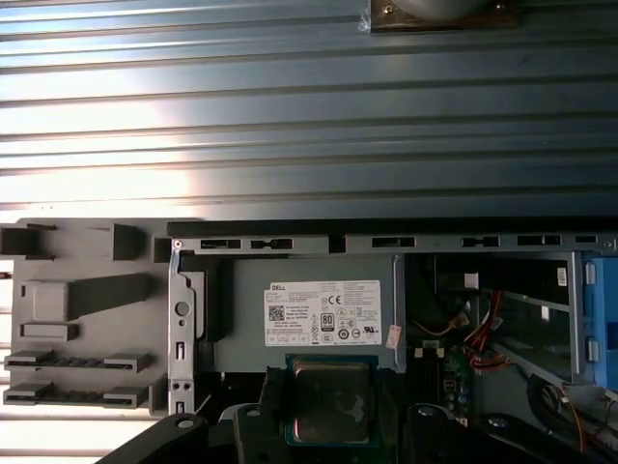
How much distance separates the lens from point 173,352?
0.245 m

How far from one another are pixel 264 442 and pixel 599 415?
0.442 metres

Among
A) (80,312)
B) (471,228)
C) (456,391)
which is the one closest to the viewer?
(471,228)

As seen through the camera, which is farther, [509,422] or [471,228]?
[471,228]

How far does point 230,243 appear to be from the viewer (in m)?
0.250

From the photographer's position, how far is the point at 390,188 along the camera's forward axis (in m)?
0.412

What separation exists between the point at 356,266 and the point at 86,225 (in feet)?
1.080

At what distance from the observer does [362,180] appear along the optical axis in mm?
414

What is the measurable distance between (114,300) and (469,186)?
1.232 feet

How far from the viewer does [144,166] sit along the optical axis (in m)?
0.429

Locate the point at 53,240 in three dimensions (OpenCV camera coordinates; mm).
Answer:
(-287, 3, 425)

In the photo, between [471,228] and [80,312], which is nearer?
[471,228]

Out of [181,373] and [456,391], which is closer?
[181,373]

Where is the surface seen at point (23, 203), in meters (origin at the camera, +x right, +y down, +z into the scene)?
(-0.330, -0.039, 0.436)

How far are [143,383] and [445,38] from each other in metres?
0.502

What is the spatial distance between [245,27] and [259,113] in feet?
0.332

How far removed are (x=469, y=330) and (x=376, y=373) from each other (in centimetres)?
27.6

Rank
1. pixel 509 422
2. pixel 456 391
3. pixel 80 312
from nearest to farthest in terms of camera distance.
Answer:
pixel 509 422
pixel 80 312
pixel 456 391

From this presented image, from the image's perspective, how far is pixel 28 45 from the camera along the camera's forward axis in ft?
1.456

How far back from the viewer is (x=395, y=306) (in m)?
0.253

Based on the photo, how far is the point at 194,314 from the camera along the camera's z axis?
0.246 meters

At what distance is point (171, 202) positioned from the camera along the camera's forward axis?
426 millimetres

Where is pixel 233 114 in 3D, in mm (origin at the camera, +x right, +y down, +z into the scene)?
(-85, -137, 426)
